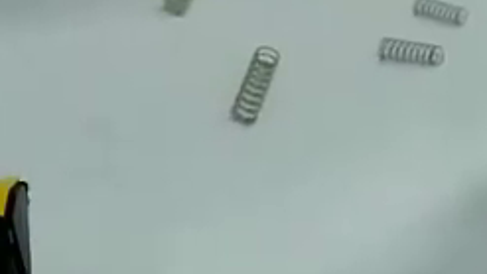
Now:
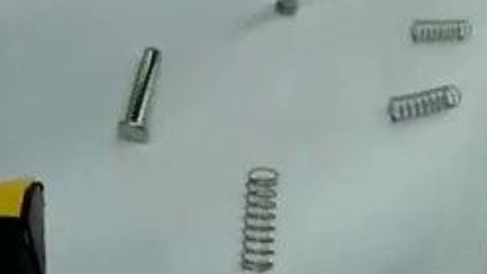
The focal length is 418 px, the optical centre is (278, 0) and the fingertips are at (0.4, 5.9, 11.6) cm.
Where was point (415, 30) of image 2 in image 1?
[417, 4]
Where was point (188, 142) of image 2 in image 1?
[213, 25]
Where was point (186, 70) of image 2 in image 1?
out of view
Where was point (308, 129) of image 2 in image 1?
[311, 41]
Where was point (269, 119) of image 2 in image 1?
[281, 26]
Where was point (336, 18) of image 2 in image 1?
out of view
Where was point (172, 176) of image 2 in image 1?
[194, 45]
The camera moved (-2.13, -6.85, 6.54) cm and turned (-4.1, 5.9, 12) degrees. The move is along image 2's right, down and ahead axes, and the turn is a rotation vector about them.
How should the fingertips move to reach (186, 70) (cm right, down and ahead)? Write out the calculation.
Match in image 1: out of view, so can't triangulate
Depth ≈ 25.1 cm
Right of the camera = (x - centre x) * depth / focal length = (186 - 278) * 25.1 / 418 = -5.5 cm
Down from the camera = (y - centre y) * depth / focal length = (70 - 0) * 25.1 / 418 = 4.2 cm
Offset = (right, down, depth) - fingertips = (-5.5, 4.2, 25.1) - (0.4, 5.9, 11.6) = (-5.9, -1.7, 13.5) cm
Would the fingertips close on that exact spot? no
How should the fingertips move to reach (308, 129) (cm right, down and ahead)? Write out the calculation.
Match in image 1: (311, 41)
Lens distortion: small
Without the rotation = (311, 41) rotated by (4.1, -5.9, -12) degrees = (273, 8)
Shift in y = 8 - 129 = -121 px
Pixels from centre = 8 - 0 = 8 px
Depth = (focal length * move down - pixels from centre * move ahead) / shift = (418 * (-6.85) - 8 * 6.54) / (-121) = (-2863.3 - 52.32) / (-121) = -2915.62 / (-121) = 24.1 cm
Right of the camera ≈ 1.8 cm
Down from the camera ≈ 7.6 cm
Offset = (right, down, depth) - fingertips = (1.8, 7.6, 24.1) - (0.4, 5.9, 11.6) = (1.4, 1.7, 12.5) cm
Would the fingertips close on that exact spot? no
